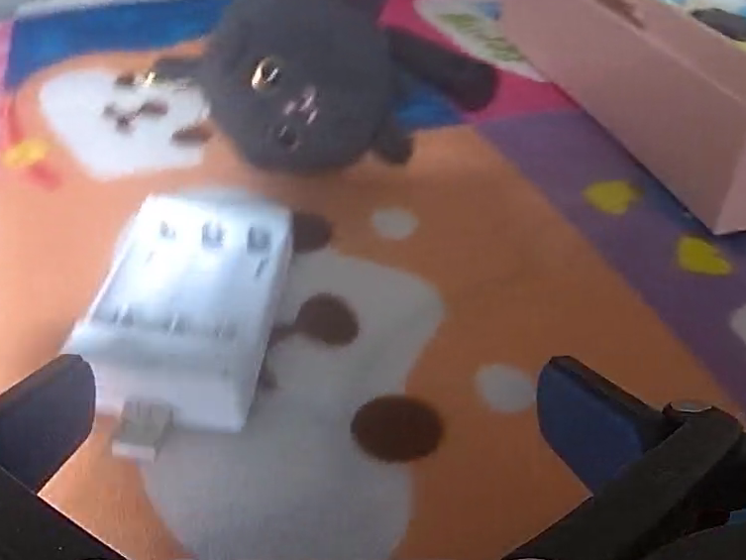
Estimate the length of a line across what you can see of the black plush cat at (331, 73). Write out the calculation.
Physical size ≈ 6.4 cm
Opposite edges: (249, 160), (379, 24)
Size in the image = sqrt((379 - 249)^2 + (160 - 24)^2) = 188 px
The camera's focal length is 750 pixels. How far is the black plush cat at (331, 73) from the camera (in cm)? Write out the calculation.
Distance = focal length * physical size / size in the image = 750 * 6.4 / 188 = 25.5 cm
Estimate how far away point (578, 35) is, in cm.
32.0
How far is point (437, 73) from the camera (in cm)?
33.3
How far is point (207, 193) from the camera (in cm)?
26.7
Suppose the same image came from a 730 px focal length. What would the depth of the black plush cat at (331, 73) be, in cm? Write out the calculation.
Distance = focal length * physical size / size in the image = 730 * 6.4 / 188 = 24.9 cm
